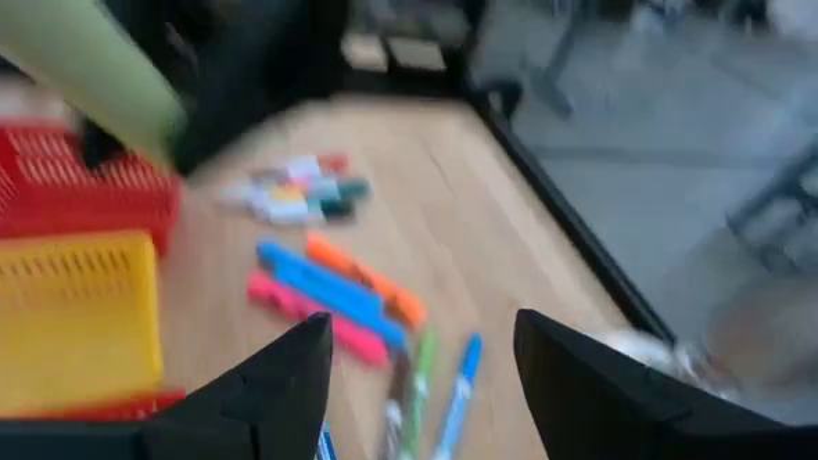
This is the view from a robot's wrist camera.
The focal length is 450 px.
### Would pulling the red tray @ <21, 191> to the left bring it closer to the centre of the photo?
no

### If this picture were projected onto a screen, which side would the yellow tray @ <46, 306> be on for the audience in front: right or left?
left

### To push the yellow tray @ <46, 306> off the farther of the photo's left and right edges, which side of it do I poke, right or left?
left

